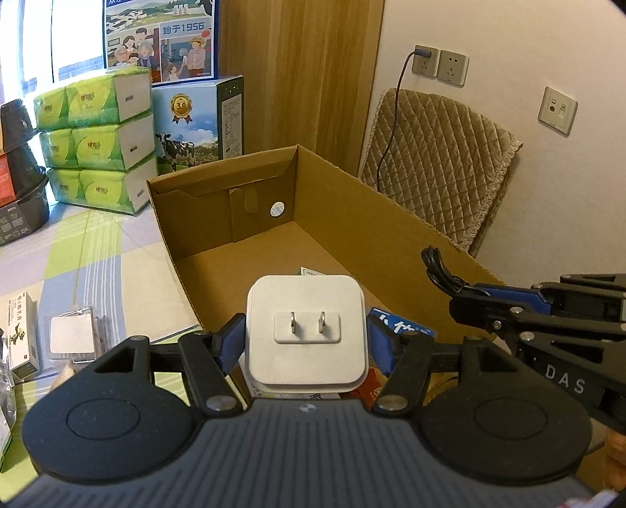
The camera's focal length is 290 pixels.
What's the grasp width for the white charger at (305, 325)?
5.5 cm.
